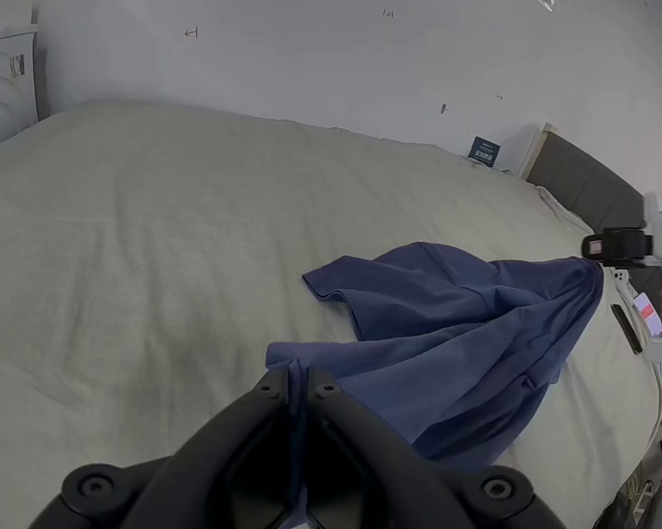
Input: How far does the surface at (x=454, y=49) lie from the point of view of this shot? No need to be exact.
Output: About 82 cm.
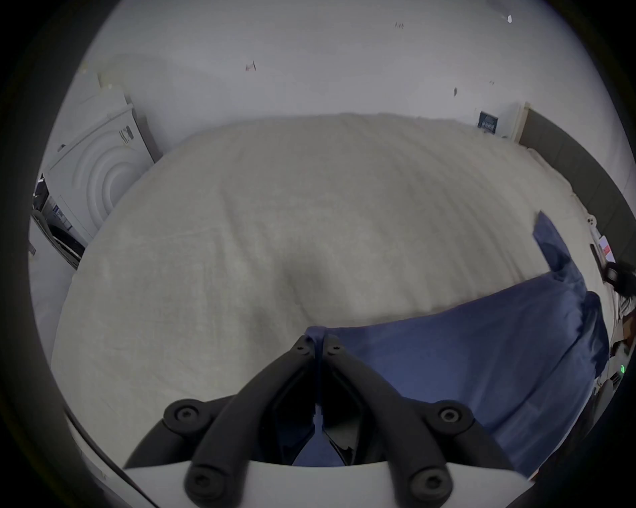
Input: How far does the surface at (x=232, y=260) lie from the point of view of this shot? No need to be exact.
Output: About 22 cm.
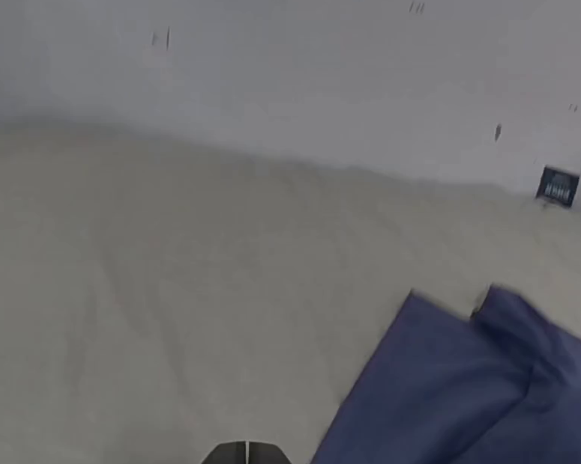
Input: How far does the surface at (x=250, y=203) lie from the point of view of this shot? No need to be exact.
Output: About 68 cm.
